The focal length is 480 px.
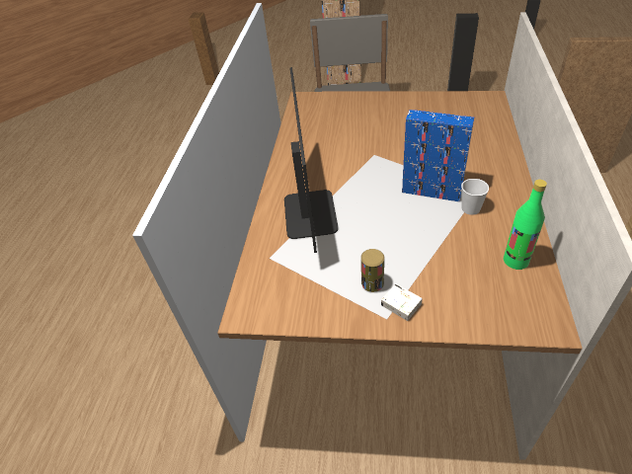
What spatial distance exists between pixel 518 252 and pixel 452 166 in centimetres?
35.6

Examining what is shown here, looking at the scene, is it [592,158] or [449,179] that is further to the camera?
[449,179]

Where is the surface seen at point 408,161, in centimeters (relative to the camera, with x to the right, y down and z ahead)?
(30.8, -25.1, 157.8)

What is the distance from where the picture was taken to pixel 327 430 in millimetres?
1889

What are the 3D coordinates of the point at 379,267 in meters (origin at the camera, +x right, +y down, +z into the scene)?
(0.177, 0.083, 1.314)

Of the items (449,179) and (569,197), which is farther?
(449,179)

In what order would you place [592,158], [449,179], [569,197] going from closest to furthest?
[592,158]
[569,197]
[449,179]

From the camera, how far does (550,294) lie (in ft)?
4.35

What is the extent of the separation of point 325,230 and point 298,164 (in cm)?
24.3

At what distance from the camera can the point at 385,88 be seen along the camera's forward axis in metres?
2.79

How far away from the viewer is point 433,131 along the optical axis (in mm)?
1468

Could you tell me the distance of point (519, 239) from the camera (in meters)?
1.32

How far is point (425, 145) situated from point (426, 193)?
0.20m

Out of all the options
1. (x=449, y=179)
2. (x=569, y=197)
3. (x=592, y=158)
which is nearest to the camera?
(x=592, y=158)

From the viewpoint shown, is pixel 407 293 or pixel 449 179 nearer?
pixel 407 293

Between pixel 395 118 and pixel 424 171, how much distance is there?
1.683ft

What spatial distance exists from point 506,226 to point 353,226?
497 mm

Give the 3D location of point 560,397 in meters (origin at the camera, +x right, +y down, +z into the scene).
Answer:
(0.720, 0.472, 1.376)

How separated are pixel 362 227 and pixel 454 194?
1.105 ft

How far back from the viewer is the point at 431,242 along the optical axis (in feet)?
4.94

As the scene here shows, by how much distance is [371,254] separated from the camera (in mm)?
1331

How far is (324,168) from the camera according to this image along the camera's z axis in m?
1.82

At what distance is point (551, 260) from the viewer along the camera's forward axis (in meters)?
1.41
